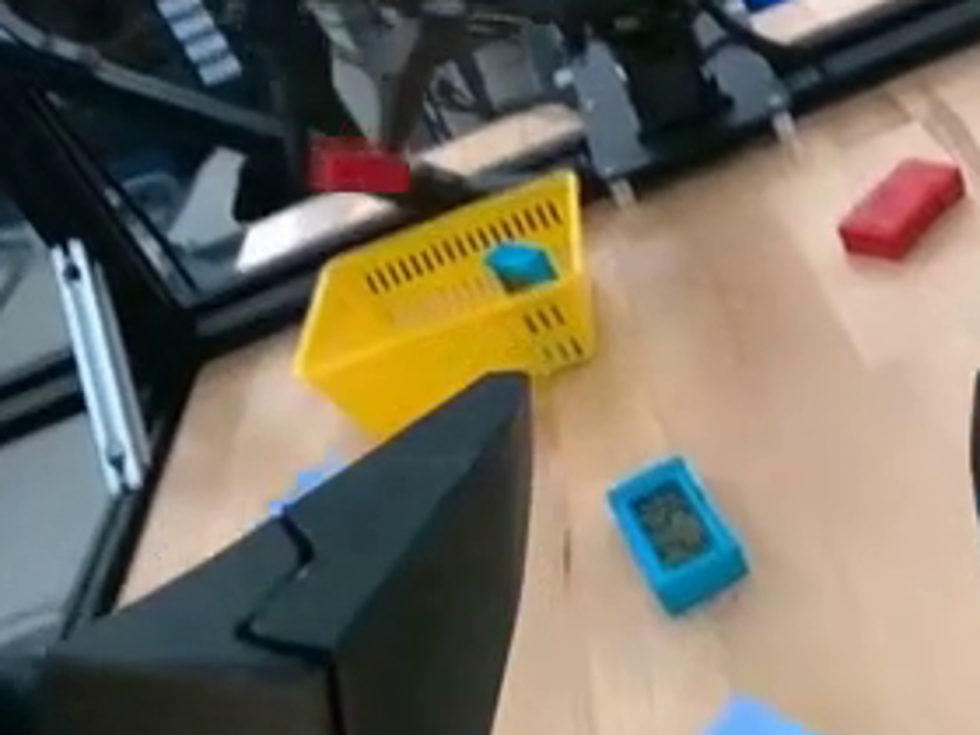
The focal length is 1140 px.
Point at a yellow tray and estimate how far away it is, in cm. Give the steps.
Position in the image: (439, 344)
Opposite edges: (300, 371), (583, 260)
Span in the image = √((583 - 300)² + (371 - 260)²) = 304 px
Actual span ≈ 15.9 cm
Distance from the camera = focal length · actual span / span in the image = 1140 · 15.9 / 304 = 59.6 cm
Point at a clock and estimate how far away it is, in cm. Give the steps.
Position in the image: (687, 554)
Opposite edges: (633, 558), (715, 512)
Span in the image = √((715 - 633)² + (558 - 512)²) = 94 px
Actual span ≈ 3.6 cm
Distance from the camera = focal length · actual span / span in the image = 1140 · 3.6 / 94 = 43.7 cm
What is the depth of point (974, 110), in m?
0.642
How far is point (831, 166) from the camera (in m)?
0.648
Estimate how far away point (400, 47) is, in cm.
51.4
